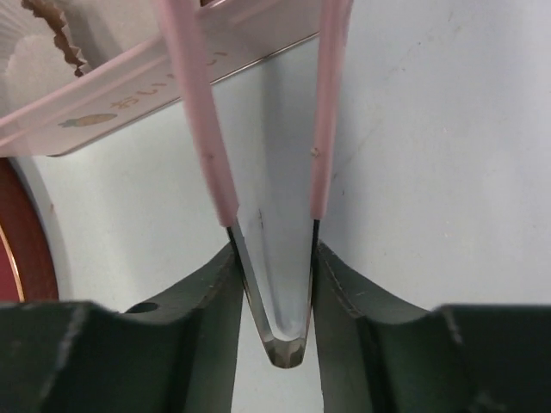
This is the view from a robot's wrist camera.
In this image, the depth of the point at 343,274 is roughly 10.4cm.
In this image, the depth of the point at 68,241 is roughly 18.6cm.
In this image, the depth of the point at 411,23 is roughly 13.2cm.
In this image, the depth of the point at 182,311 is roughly 7.4cm.
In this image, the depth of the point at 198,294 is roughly 8.6cm.
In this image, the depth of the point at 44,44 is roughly 15.9cm.
